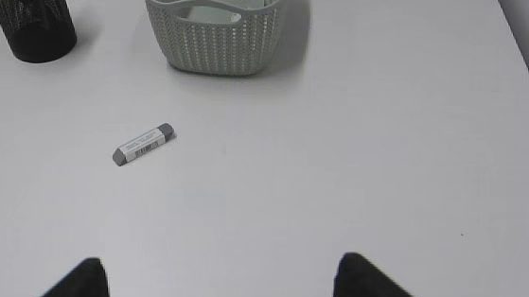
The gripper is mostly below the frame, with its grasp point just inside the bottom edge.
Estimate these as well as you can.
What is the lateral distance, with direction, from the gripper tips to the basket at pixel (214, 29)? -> The side-to-side move that centers the gripper on the basket is 0.2 centimetres left.
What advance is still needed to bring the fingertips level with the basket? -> The gripper's remaining advance to be level with the basket is 39.0 centimetres.
